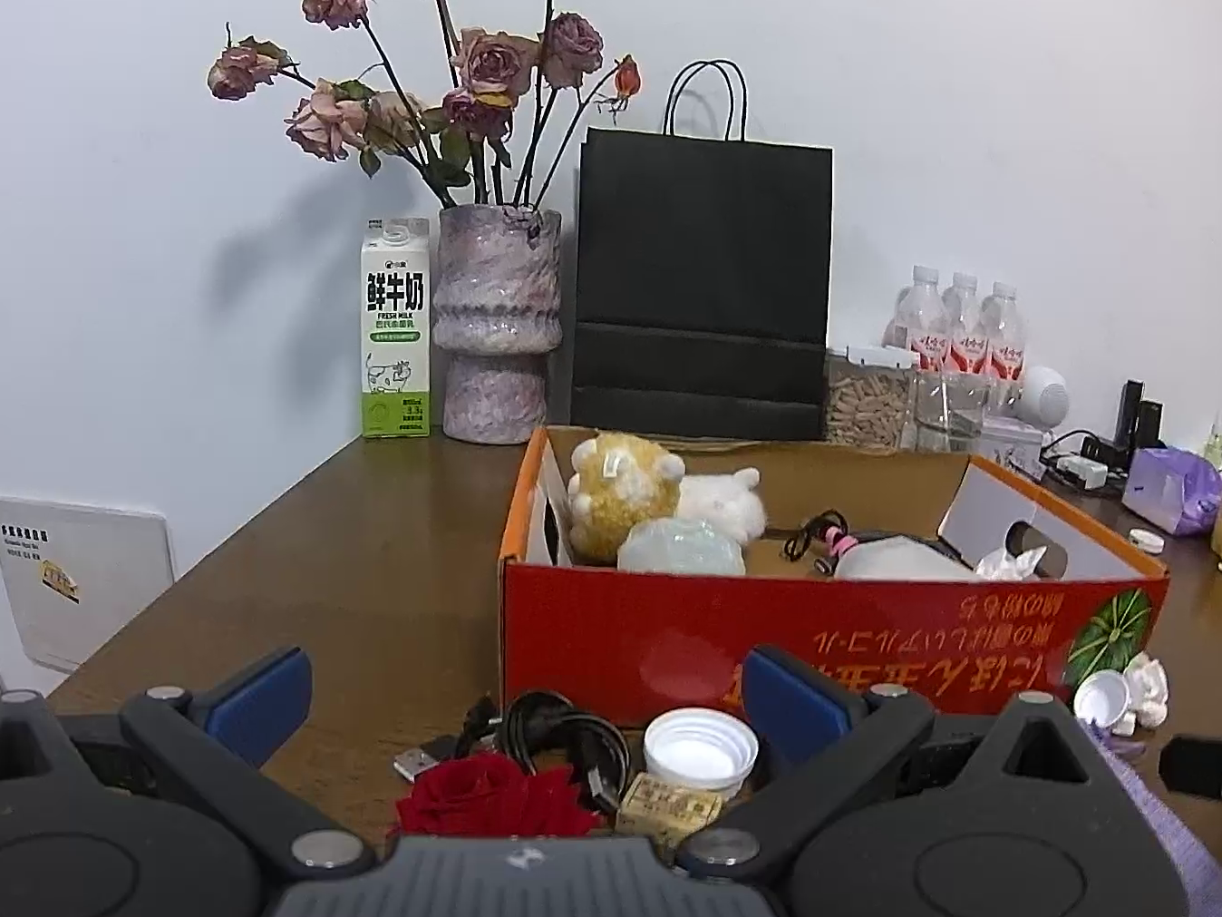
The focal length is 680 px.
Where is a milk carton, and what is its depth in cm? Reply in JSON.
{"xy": [394, 369], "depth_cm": 70.0}
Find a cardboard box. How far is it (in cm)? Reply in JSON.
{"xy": [631, 648], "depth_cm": 24.3}
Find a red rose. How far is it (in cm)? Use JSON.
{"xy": [480, 795], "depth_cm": 17.7}
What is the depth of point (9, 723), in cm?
7.1
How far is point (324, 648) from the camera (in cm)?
31.3
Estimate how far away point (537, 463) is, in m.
0.370
